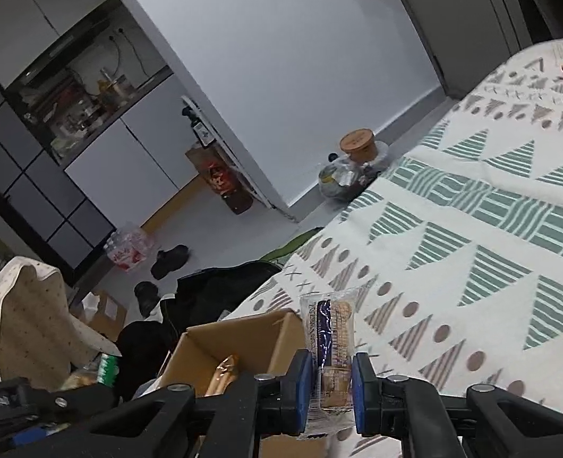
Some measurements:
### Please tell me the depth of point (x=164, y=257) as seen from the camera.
That's 188.0 cm.

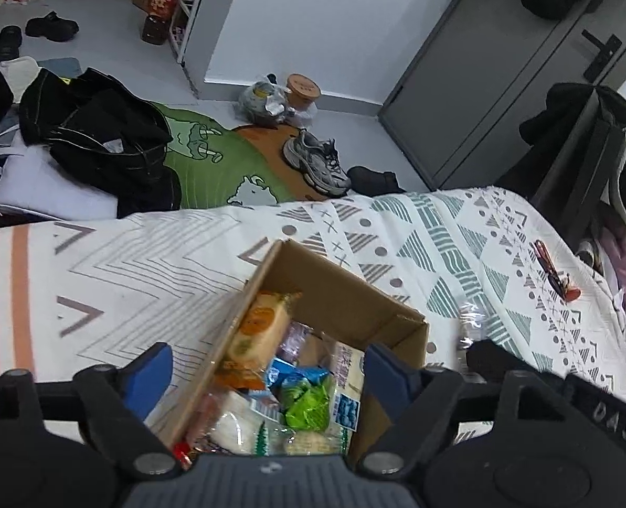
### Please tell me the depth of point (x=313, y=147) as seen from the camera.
That's 122.2 cm.

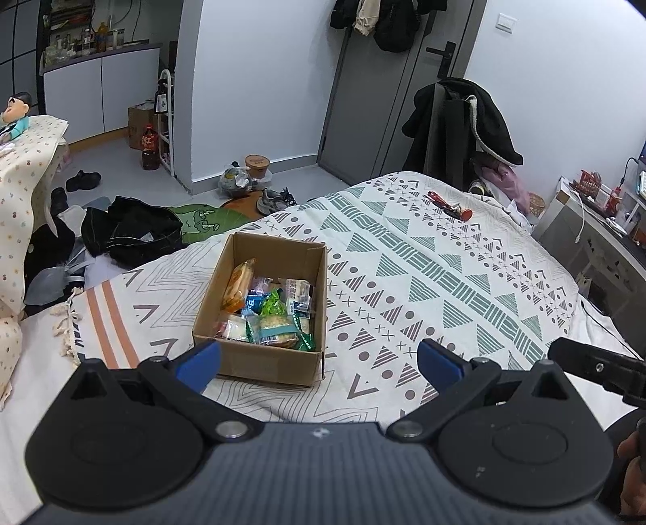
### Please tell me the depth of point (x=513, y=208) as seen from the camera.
That's 92.0 cm.

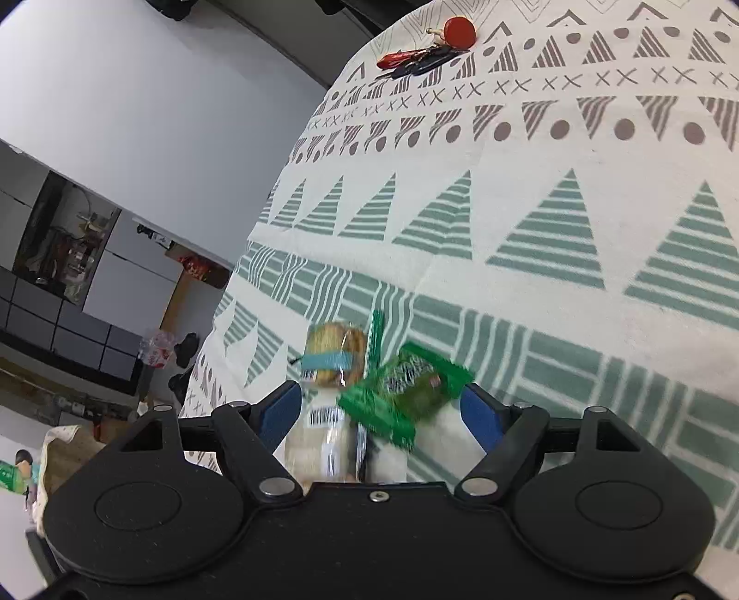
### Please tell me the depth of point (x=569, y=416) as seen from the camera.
That's 12.8 cm.

